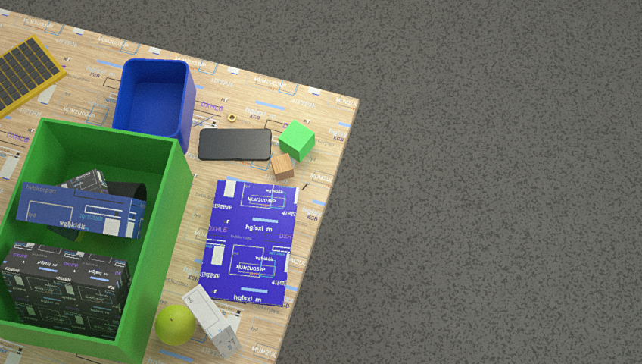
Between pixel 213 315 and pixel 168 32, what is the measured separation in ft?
4.637

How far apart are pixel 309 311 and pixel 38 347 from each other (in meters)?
0.823

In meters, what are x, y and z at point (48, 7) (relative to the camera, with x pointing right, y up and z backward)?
(-0.880, 0.560, -2.516)

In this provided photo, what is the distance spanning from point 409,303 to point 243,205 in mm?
747

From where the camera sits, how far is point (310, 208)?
153.4 centimetres

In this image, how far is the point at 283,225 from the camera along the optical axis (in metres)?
1.506

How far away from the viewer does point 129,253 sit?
1.500 meters

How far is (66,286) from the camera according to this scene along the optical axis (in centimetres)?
131.3

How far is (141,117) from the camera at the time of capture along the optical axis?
1.621 metres

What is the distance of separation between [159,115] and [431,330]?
93.4cm

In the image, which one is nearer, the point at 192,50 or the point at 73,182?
the point at 73,182

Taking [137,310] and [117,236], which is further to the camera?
[117,236]

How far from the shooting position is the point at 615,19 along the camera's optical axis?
2454 millimetres

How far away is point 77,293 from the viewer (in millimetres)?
1323

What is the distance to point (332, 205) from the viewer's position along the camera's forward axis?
2.217 m

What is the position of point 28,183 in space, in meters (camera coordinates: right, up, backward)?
(-0.506, -0.003, -1.350)

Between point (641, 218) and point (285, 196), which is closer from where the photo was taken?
point (285, 196)
